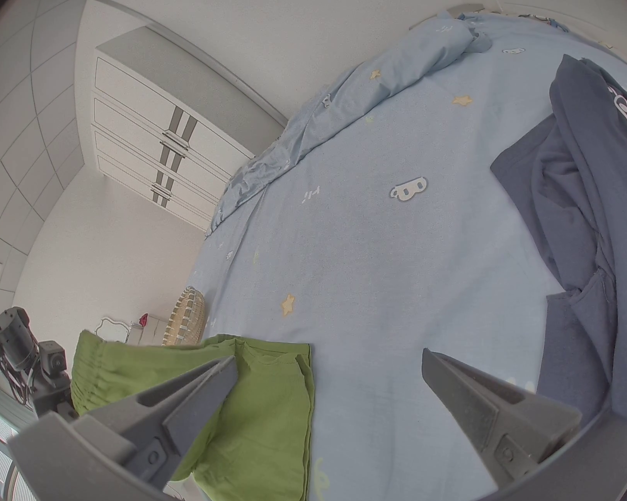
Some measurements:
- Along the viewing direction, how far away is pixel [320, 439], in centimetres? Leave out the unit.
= 15.7
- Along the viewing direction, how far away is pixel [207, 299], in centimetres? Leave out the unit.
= 63.5
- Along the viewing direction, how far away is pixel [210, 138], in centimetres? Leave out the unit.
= 121.6
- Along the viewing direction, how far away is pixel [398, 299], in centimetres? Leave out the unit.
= 18.2
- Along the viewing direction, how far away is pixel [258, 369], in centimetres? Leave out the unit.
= 24.3
